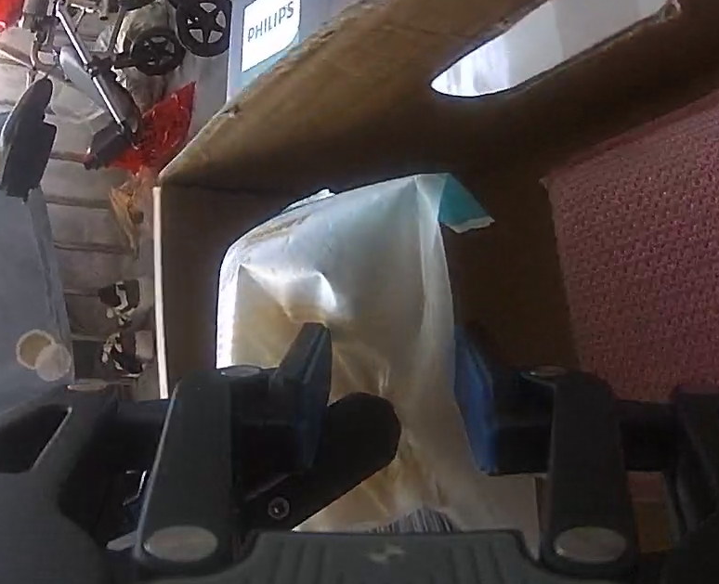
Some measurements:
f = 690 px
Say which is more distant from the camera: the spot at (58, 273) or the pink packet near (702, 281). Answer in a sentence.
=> Measured from the camera, the farther of the spot at (58, 273) and the pink packet near (702, 281) is the spot at (58, 273).
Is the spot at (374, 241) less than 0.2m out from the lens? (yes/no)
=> Yes
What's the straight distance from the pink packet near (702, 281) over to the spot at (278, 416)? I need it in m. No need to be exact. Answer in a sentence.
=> Between the pink packet near (702, 281) and the spot at (278, 416), the distance is 0.15m.
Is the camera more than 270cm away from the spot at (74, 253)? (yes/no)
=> No
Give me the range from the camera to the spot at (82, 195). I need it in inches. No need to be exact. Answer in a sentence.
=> The camera sees the spot at (82, 195) at a depth of 85in.
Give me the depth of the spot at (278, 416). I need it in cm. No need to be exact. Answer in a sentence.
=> The distance between the lens and the spot at (278, 416) is 10cm.
